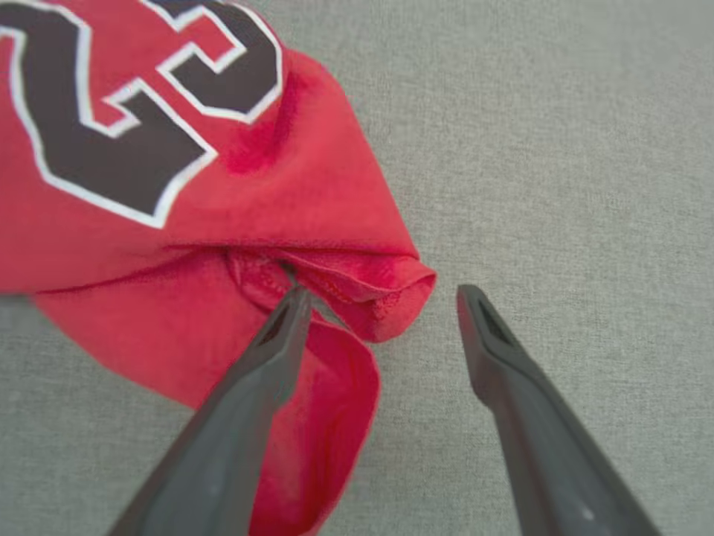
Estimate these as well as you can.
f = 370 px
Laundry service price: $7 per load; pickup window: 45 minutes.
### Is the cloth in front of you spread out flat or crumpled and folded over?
It is crumpled and folded over itself.

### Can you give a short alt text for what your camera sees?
Gripper above a rumpled jersey

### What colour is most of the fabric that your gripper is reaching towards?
Most of the fabric is red.

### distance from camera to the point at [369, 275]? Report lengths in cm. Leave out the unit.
13.5

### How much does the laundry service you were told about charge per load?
It charges $7 per load.

